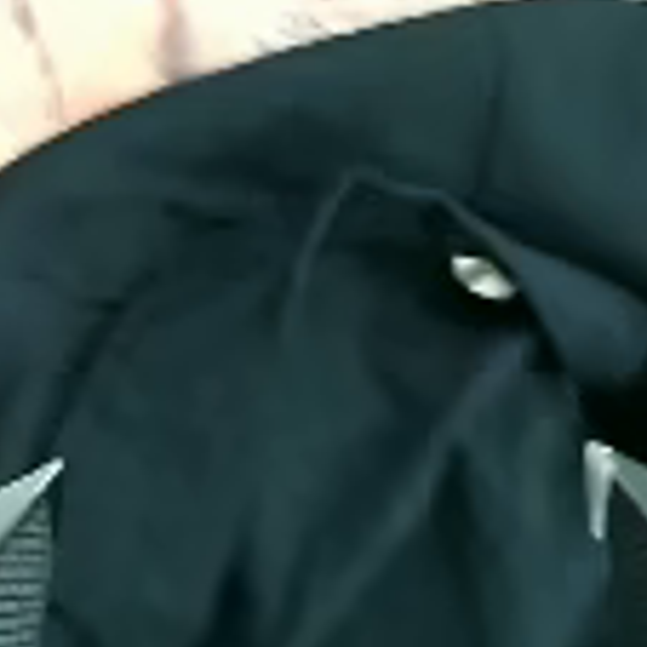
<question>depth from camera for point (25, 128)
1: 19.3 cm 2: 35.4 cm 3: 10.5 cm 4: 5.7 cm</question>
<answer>2: 35.4 cm</answer>
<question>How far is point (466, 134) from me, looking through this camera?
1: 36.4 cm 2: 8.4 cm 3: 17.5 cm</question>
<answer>1: 36.4 cm</answer>
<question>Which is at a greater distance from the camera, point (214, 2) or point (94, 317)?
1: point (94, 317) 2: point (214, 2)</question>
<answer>2: point (214, 2)</answer>
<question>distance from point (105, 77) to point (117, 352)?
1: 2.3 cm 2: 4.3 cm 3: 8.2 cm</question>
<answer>3: 8.2 cm</answer>
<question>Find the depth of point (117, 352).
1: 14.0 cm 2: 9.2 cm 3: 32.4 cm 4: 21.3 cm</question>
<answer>3: 32.4 cm</answer>
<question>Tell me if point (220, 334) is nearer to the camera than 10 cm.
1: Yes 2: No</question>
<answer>2: No</answer>
